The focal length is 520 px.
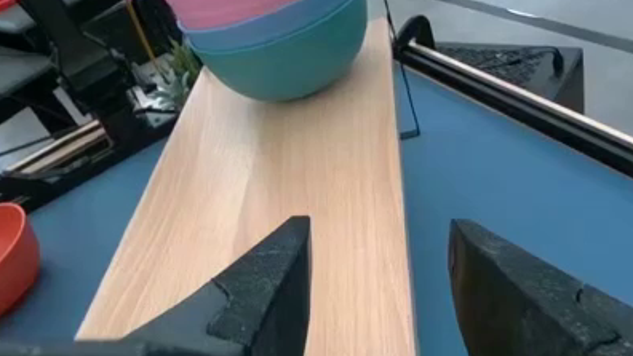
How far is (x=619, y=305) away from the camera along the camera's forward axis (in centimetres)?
6.8

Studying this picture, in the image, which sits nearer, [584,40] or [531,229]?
[531,229]

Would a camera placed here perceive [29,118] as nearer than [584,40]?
Yes

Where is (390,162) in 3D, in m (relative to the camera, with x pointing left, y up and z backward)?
(-0.046, 0.010, -0.319)

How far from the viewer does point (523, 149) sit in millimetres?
534

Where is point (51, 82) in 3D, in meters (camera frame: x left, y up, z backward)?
(0.519, 0.189, -1.031)

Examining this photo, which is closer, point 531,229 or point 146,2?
point 531,229

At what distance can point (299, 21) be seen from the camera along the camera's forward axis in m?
0.358

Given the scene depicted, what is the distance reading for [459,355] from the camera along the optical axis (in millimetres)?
393

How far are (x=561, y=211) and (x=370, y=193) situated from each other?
0.245 metres

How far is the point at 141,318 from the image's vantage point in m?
0.295

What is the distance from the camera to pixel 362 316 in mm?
241

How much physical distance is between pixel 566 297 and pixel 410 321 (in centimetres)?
16.8

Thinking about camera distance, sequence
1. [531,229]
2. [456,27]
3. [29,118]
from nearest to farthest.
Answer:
1. [531,229]
2. [29,118]
3. [456,27]

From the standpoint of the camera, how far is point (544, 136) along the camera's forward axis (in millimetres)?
539

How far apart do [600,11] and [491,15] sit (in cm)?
49.9

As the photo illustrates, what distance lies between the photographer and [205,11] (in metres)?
0.366

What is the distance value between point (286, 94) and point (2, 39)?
42.37 inches

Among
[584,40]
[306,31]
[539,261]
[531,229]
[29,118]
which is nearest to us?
[539,261]

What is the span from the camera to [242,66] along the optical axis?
0.382 metres

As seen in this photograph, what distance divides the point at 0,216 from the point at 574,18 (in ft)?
7.987

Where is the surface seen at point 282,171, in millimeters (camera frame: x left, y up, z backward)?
(23, 5, -353)

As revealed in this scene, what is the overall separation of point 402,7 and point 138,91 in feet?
7.956
